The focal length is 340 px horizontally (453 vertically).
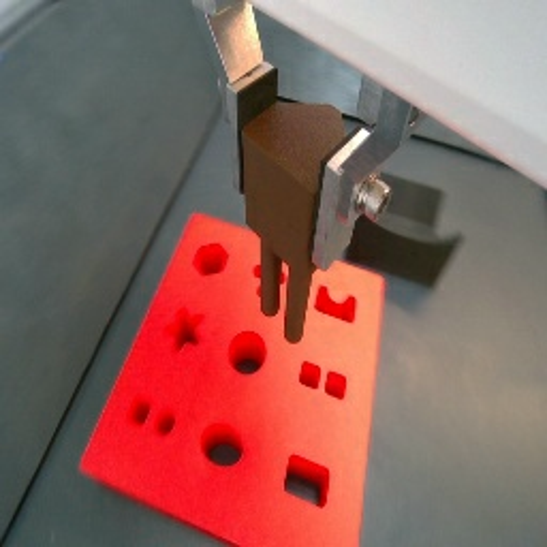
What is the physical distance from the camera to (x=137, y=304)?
0.402 m

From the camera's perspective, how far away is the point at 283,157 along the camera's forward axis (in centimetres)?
12.8

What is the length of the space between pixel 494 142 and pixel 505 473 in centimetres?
37.4

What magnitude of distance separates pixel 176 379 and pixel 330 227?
0.778 ft

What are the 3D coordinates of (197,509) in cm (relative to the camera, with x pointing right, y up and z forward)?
(-5.5, -13.9, 26.4)

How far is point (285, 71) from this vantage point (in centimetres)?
58.5

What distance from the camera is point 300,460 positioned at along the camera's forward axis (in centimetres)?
29.0

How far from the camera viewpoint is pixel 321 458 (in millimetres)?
284

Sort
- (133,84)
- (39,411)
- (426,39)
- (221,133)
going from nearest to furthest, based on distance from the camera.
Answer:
(426,39) → (39,411) → (133,84) → (221,133)

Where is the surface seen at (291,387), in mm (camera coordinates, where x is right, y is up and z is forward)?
(23, -78, 311)

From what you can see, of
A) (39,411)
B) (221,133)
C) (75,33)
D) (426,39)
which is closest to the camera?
(426,39)

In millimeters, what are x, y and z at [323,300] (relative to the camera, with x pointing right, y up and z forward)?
(63, -20, 371)

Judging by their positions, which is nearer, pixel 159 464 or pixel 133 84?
pixel 159 464

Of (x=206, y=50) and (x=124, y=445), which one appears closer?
(x=124, y=445)

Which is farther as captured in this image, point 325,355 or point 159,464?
point 325,355

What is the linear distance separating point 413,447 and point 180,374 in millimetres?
240

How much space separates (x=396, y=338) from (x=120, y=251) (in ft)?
1.112

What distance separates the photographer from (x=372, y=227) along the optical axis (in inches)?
15.56

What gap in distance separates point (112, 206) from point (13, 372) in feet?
0.550

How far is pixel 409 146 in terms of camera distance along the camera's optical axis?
556mm

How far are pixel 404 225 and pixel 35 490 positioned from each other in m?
0.484

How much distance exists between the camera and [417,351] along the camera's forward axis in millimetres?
389

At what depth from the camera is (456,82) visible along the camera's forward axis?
6.1 cm
